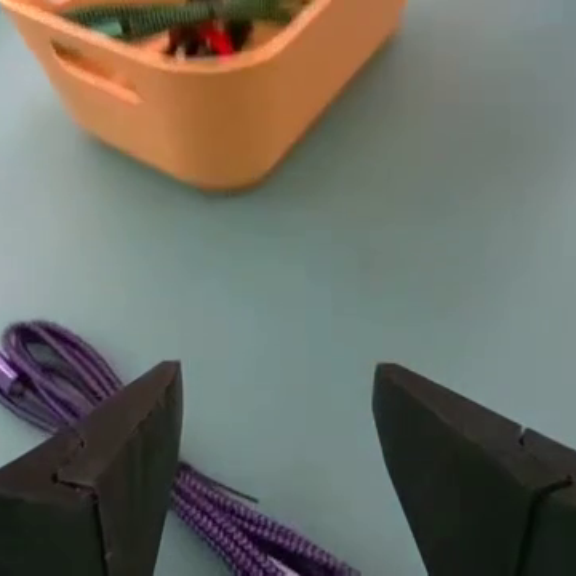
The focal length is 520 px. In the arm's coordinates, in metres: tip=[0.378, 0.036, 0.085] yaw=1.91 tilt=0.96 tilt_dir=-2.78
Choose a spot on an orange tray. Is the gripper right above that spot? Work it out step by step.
Orange tray: pixel (226, 100)
Spot straight below the gripper: (271, 486)
Error right in the image ≈ -0.012 m
Error up in the image ≈ 0.116 m
Image right, in the arm's axes = (cos(yaw), sin(yaw)) = (cos(1.91), sin(1.91)) = (-0.333, 0.943)
Image up, in the arm's axes = (-sin(yaw), cos(yaw)) = (-0.943, -0.333)
Move = error right · image right + error up · image up = -0.012 · (-0.333, 0.943) + 0.116 · (-0.943, -0.333) = (-0.105, -0.050) m
Target = tip + move = (0.378, 0.036) + (-0.105, -0.050) = (0.273, -0.014) m
Length of the move = √((-0.105)² + (-0.050)²) = 0.116 m
Lined up (within 0.02 m)? 0.116 ≥ 0.02, so no
